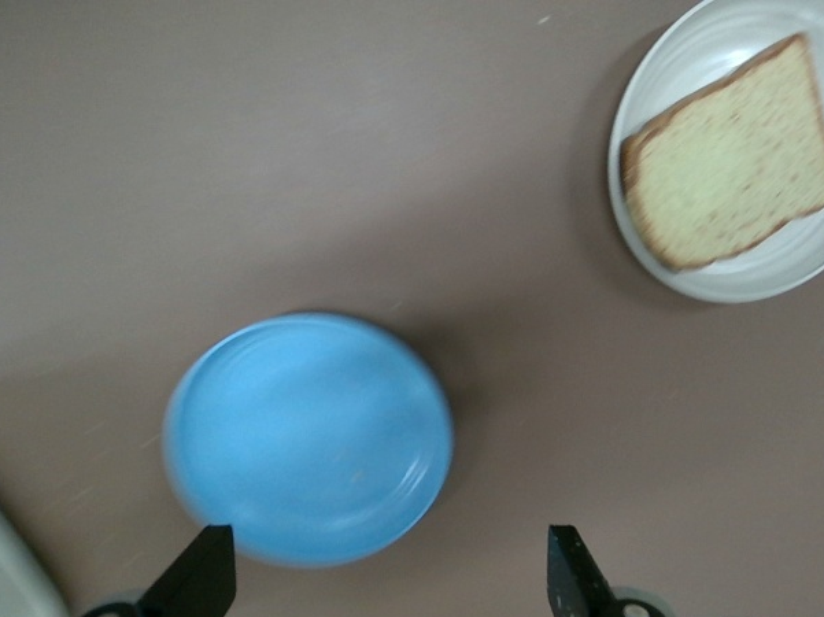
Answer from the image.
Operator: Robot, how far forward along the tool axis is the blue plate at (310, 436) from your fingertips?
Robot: roughly 232 mm
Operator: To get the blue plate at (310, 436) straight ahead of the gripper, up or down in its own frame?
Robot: down
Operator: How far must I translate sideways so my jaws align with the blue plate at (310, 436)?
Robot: left 77 mm
